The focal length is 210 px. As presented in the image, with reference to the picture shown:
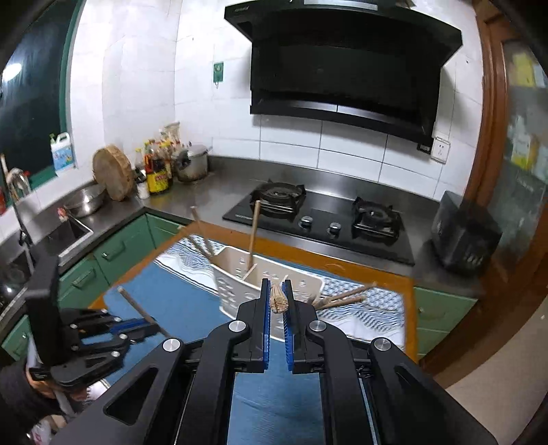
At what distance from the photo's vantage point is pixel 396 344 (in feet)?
1.15

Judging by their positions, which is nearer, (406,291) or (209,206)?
(406,291)

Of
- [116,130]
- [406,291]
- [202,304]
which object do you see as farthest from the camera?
[116,130]

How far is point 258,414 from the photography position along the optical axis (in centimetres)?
25.3

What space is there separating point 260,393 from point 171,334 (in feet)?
0.70

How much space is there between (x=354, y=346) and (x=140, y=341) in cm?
22.2

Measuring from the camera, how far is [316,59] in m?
0.68

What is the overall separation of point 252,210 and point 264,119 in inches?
20.79

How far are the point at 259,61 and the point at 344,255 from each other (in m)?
0.94

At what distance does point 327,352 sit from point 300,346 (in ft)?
0.04

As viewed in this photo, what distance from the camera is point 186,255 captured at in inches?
22.56

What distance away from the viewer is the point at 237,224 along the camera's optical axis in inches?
30.56

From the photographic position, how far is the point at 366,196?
0.99 metres

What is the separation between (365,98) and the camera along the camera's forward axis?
706 millimetres

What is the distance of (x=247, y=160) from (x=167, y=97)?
0.73 metres

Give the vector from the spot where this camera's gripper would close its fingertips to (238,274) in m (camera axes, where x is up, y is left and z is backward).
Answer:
(-0.046, 0.070, -0.289)

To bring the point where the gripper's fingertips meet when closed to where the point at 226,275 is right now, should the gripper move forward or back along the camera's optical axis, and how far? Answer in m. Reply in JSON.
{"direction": "forward", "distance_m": 0.209}

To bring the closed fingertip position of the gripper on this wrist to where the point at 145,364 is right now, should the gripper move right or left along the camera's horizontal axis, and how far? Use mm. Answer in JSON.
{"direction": "left", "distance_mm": 43}

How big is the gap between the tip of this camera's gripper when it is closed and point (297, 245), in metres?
0.57

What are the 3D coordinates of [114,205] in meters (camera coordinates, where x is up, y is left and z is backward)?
(0.146, 0.838, -0.880)

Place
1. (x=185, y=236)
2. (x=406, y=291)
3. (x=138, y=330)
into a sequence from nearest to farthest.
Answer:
1. (x=138, y=330)
2. (x=406, y=291)
3. (x=185, y=236)

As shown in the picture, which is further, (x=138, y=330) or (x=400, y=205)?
(x=400, y=205)

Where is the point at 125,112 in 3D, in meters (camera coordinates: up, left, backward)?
(0.665, 0.817, -0.806)

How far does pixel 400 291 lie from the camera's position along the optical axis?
49.5cm

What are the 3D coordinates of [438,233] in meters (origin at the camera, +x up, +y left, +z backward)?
(-0.003, -0.646, -0.636)

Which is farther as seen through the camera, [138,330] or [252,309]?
[138,330]

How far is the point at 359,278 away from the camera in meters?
0.54
